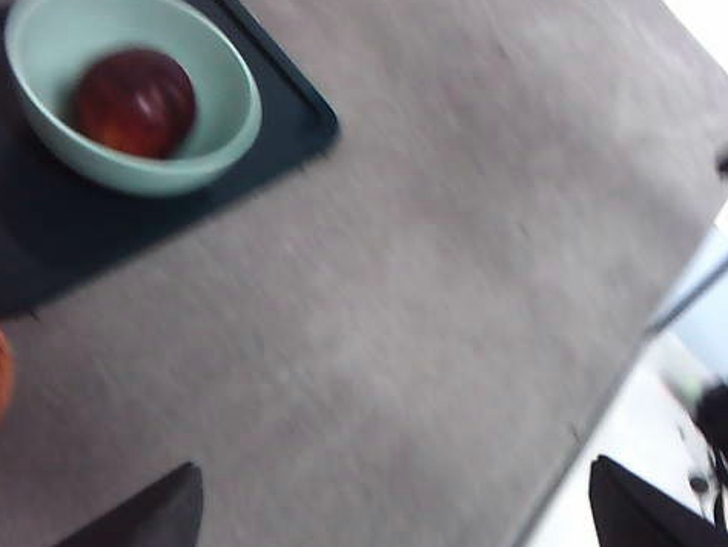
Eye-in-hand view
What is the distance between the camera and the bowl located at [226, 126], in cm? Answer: About 40 centimetres.
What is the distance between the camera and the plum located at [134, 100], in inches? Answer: Around 14 inches.
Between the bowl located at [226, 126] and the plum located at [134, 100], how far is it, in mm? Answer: 55 millimetres
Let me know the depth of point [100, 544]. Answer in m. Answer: Point [100, 544] sits about 0.09 metres away.
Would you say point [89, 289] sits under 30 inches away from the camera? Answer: yes
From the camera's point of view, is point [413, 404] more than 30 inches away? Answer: no
